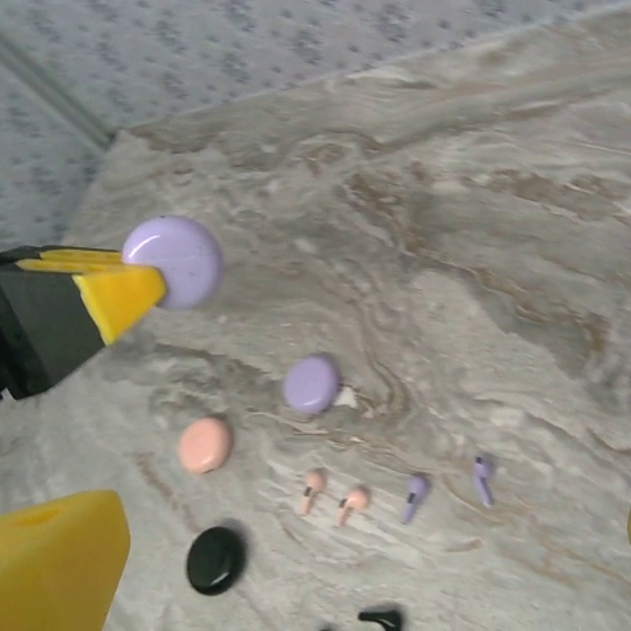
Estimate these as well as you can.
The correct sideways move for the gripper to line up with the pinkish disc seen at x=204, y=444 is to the left.
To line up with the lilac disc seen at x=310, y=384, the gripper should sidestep left.
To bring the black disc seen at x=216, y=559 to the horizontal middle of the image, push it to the right.
